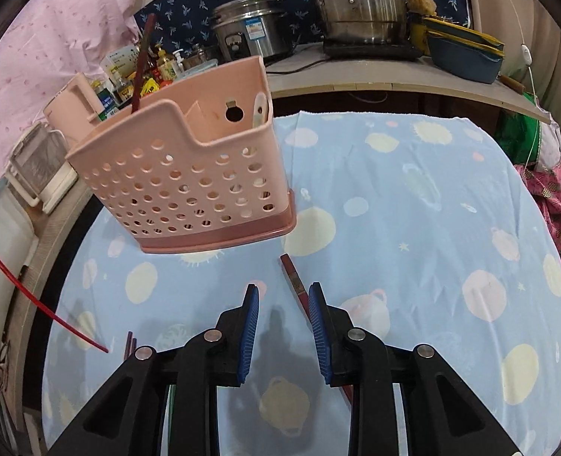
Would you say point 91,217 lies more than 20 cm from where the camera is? yes
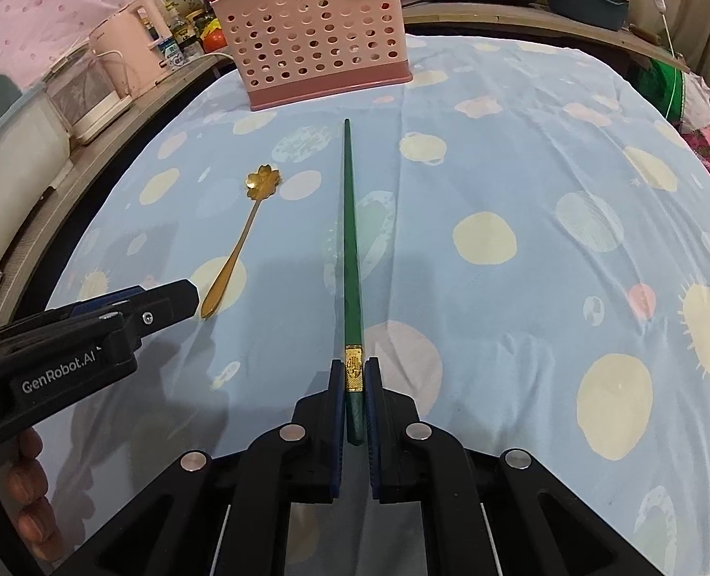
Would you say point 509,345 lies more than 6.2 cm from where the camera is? yes
